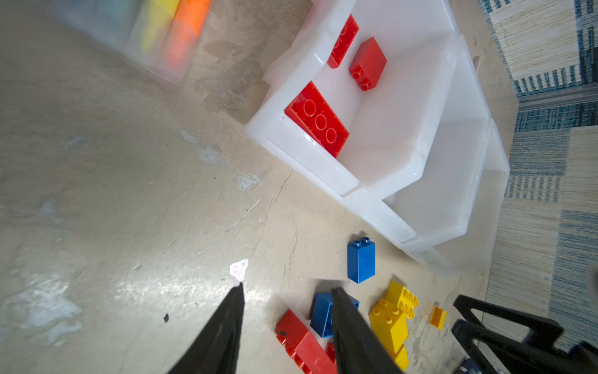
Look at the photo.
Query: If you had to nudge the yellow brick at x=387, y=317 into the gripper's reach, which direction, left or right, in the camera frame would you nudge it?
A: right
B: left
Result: B
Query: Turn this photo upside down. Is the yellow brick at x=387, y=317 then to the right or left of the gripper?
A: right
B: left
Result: B
